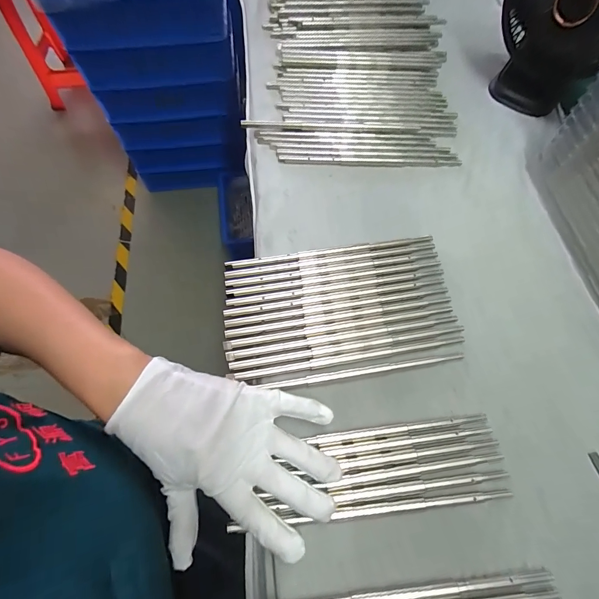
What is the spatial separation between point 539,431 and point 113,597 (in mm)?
317

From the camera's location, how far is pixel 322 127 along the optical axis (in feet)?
1.339

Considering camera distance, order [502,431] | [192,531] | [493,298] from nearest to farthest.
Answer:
[192,531], [502,431], [493,298]

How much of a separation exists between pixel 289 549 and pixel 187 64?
1.111 meters

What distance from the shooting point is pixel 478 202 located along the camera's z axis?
1.250 feet

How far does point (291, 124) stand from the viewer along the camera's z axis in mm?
417

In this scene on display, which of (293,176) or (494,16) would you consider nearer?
(293,176)

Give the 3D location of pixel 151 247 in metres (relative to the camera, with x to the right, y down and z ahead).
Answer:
(-0.688, -0.243, 1.589)

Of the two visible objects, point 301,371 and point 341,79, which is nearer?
point 301,371

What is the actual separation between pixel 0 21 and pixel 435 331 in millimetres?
2868

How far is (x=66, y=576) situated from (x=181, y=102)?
3.767 ft

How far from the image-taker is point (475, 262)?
1.136 feet

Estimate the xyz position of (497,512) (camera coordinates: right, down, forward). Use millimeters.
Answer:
(149, 160, 257)

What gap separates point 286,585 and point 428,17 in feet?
2.219

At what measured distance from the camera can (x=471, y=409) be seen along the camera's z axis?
0.286 metres

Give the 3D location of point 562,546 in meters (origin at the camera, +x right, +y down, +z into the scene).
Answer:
(0.191, 0.179, 0.247)

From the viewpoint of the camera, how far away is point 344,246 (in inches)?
13.73

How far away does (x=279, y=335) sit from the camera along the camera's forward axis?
30.9 cm

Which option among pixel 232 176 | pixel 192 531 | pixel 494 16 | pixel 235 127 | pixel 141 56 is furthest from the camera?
pixel 232 176

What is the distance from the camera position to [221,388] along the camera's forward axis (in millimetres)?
261

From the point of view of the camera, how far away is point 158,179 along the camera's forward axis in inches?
48.88

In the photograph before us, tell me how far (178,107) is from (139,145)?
0.643 ft

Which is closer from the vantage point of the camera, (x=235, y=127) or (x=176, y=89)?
(x=176, y=89)
